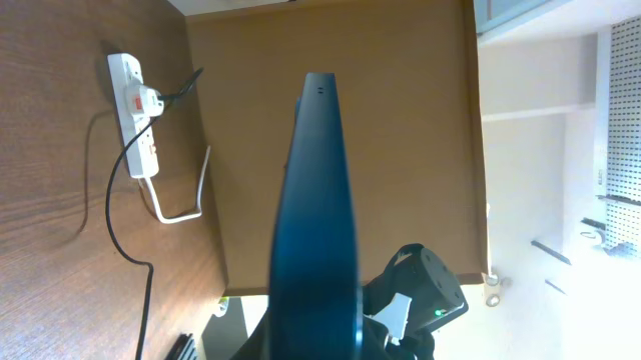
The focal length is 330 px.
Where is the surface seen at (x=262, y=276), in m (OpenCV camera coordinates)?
(-0.178, 0.292, 0.989)

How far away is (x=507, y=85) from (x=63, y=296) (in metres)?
2.433

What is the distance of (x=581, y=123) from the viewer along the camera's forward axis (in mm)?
2201

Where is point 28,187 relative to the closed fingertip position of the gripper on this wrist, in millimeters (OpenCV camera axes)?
(-319, -26, 256)

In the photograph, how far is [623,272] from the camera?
1947mm

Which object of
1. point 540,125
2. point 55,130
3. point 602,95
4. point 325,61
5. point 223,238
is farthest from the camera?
point 540,125

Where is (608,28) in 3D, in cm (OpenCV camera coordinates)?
(172.1, -91.4, 193.1)

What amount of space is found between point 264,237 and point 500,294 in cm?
236.4

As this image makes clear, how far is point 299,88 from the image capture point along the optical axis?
0.921 m

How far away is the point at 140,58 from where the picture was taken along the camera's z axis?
0.626 m

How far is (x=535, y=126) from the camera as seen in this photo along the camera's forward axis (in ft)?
7.692

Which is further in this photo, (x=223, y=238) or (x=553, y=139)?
(x=553, y=139)

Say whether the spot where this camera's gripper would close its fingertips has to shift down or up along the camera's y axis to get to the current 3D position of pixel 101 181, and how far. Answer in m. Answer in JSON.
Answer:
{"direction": "up", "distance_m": 0.033}

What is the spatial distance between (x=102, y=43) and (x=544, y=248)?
2.943 meters

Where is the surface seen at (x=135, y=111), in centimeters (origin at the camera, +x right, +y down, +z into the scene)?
(-30.0, -11.2, 52.2)

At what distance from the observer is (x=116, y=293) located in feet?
1.555

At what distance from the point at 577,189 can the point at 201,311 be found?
100.90 inches

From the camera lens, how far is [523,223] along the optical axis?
2472 millimetres

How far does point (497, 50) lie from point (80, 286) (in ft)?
7.943

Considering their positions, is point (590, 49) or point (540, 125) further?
point (540, 125)

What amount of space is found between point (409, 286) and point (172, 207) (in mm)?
569

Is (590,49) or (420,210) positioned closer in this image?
(420,210)

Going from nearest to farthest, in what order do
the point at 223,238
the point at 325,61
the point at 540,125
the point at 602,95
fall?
the point at 325,61
the point at 223,238
the point at 602,95
the point at 540,125

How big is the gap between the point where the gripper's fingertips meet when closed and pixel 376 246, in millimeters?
882

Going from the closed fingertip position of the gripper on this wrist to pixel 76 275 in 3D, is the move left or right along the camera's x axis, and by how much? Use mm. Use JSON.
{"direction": "left", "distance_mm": 306}

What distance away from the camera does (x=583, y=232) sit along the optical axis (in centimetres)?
221.8

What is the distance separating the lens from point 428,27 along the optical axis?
0.889 meters
